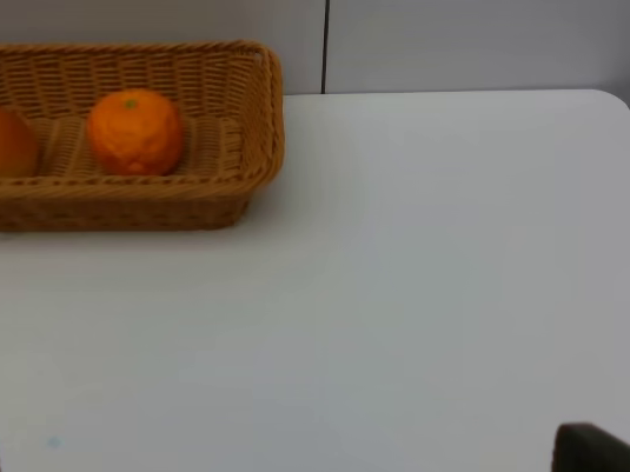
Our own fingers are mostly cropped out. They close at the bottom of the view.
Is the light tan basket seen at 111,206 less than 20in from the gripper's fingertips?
Yes.
